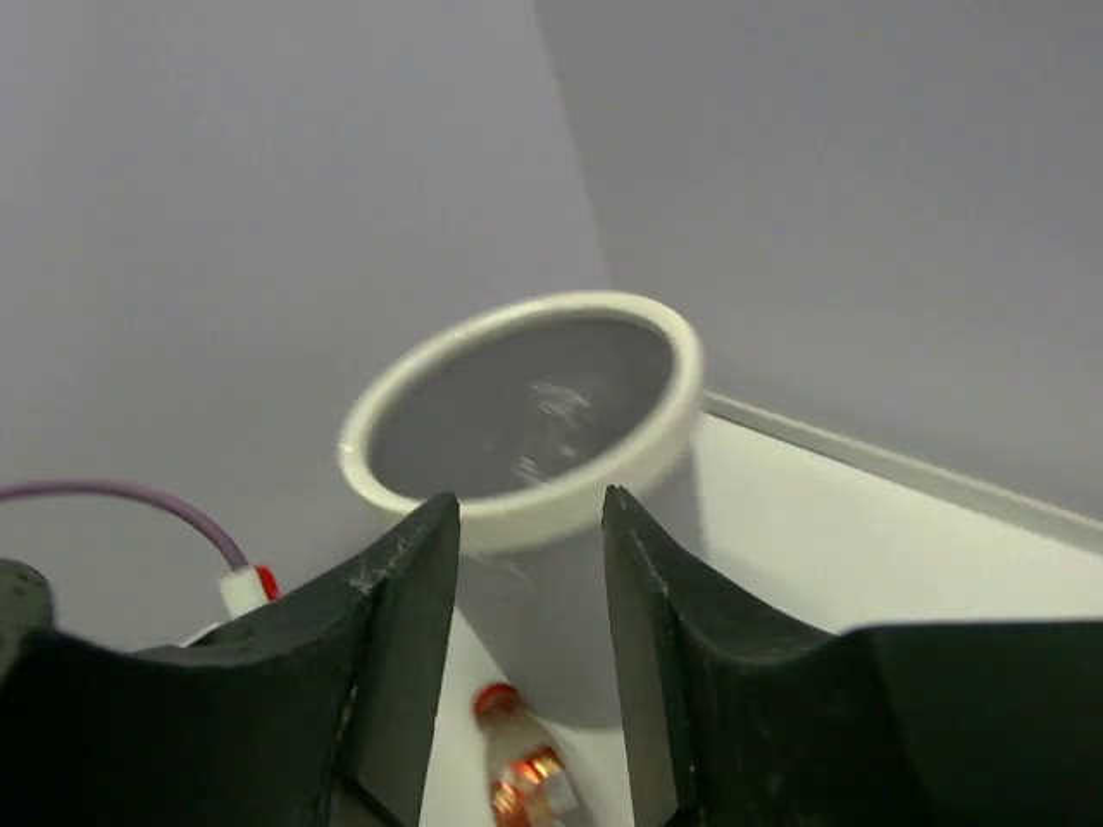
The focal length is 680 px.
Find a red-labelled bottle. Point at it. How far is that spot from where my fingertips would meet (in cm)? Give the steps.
Where the fingertips would meet: pixel (530, 506), depth ≈ 14.9 cm
Red-labelled bottle: pixel (529, 783), depth ≈ 46.2 cm
Forward = object depth − fingertip depth = 46.2 − 14.9 = 31.3 cm
Right of the fingertips ≈ -1.2 cm
Down from the fingertips ≈ 23.0 cm
Distance = √(forward² + right² + down²) = √(31.3² + (-1.2)² + 23.0²) = 38.9 cm
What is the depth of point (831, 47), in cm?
52.2
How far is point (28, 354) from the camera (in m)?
0.547
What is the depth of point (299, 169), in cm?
62.8
